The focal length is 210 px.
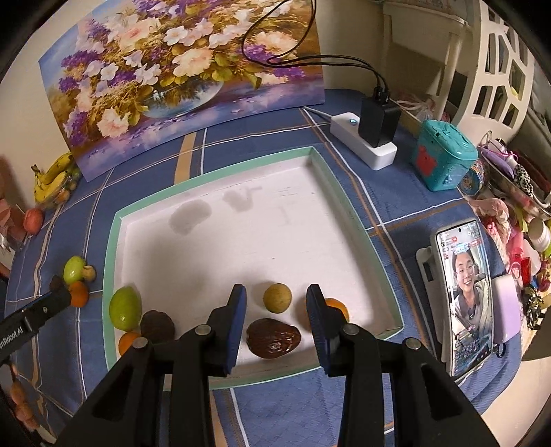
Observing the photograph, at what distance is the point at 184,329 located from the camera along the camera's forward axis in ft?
0.60

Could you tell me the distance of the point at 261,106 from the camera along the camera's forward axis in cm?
35.4

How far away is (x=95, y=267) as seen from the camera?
232 millimetres

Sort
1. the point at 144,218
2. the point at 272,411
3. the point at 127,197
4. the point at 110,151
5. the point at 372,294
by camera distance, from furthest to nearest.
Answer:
the point at 110,151 > the point at 127,197 > the point at 144,218 > the point at 372,294 > the point at 272,411

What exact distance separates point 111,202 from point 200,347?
0.36m

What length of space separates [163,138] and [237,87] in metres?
0.18

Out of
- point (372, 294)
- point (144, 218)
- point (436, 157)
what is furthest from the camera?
point (144, 218)

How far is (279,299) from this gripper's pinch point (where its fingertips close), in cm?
4.5

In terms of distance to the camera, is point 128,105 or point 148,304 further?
point 128,105

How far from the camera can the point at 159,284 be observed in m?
0.21

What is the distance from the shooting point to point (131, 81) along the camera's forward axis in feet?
0.80

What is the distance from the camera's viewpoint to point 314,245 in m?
0.21

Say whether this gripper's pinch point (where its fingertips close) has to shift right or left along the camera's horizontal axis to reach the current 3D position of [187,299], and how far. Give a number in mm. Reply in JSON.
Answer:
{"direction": "left", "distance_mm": 91}

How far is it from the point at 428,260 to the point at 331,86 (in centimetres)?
46.2

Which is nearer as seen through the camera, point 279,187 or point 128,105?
point 279,187

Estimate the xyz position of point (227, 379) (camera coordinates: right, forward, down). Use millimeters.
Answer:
(-43, 156, 130)

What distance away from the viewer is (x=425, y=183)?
244 mm

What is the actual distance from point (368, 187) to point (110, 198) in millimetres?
426

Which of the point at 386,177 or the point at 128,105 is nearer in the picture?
the point at 386,177

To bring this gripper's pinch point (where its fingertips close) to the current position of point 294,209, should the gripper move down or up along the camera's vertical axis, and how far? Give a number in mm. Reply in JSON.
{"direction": "up", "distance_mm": 66}

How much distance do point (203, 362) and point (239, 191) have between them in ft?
0.73

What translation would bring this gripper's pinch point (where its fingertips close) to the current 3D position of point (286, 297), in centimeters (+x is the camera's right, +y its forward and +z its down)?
(0.9, 4.3, 1.5)

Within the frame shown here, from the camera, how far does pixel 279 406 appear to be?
0.467 ft

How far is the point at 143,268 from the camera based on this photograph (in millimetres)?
221

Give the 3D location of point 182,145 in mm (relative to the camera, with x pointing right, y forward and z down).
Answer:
(-172, 342, -169)

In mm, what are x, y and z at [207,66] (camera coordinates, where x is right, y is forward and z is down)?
(-121, 273, -304)

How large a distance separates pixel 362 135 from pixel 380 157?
0.138 feet
